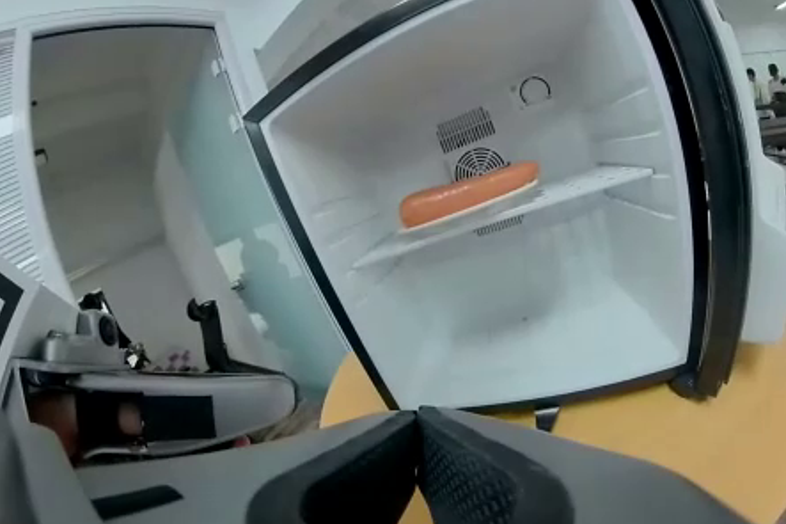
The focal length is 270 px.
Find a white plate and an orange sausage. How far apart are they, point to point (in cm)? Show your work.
White plate: at (488, 206), depth ≈ 28.3 cm
Orange sausage: at (426, 206), depth ≈ 30.5 cm
Difference across the image ≈ 6.8 cm
Depth difference = 30.5 − 28.3 = 2.2 cm
Straight-line distance = √(difference across the image² + depth difference²) = √(6.8² + 2.2²) = 7.1 cm
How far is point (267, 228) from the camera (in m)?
1.31
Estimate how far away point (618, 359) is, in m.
0.28
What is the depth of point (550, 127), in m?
0.36
